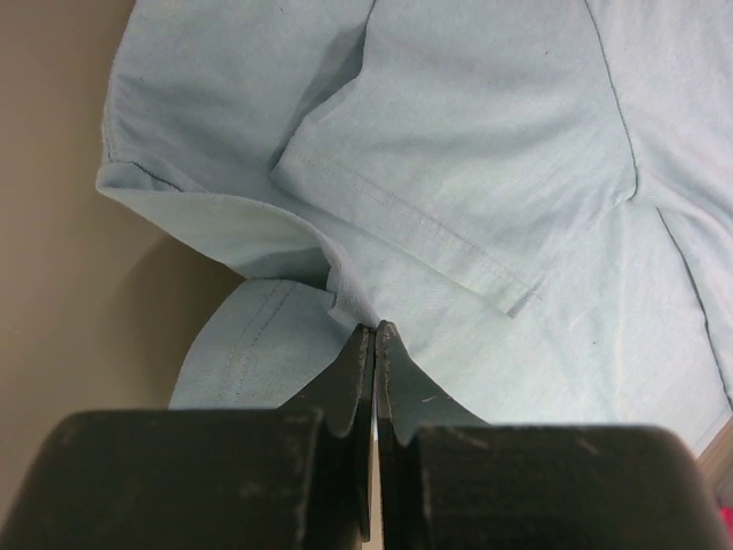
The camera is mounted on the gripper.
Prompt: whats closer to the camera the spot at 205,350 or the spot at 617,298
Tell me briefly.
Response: The spot at 205,350 is nearer.

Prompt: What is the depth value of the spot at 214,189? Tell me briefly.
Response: I'd estimate 198 mm.

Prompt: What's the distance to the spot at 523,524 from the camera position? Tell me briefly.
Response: 29 mm or so.

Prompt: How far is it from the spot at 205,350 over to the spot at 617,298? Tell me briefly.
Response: My estimate is 310 mm.

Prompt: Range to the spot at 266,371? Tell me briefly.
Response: I'd say 164 mm.

